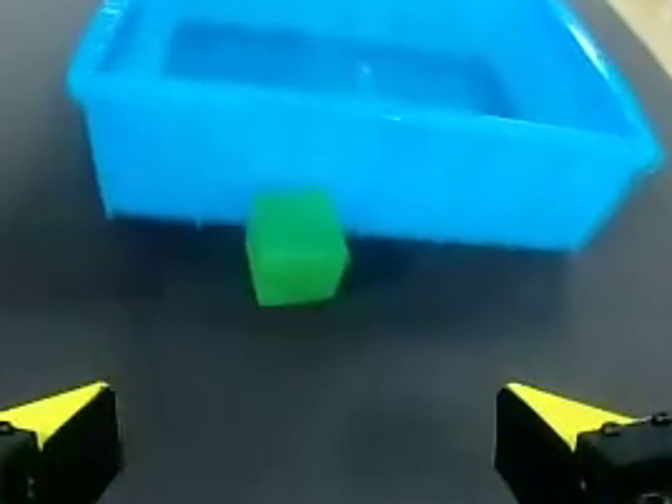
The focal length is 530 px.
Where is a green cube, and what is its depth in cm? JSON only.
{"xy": [292, 249], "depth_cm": 17.9}
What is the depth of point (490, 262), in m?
0.22
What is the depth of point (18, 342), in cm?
16.2
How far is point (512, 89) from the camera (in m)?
0.31
